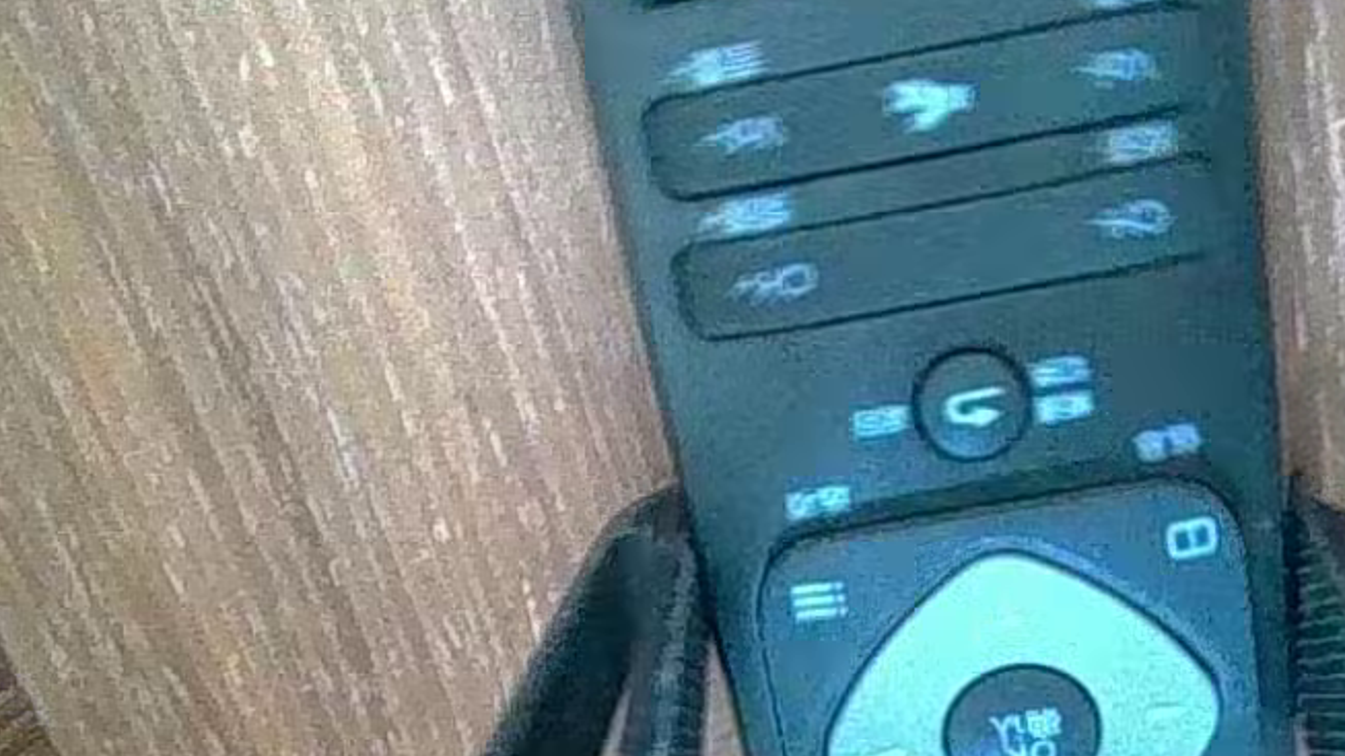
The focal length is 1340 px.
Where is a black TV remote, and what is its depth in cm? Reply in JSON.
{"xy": [917, 60], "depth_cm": 9.3}
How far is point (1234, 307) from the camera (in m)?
0.098
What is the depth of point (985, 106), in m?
0.094
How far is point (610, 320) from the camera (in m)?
0.120
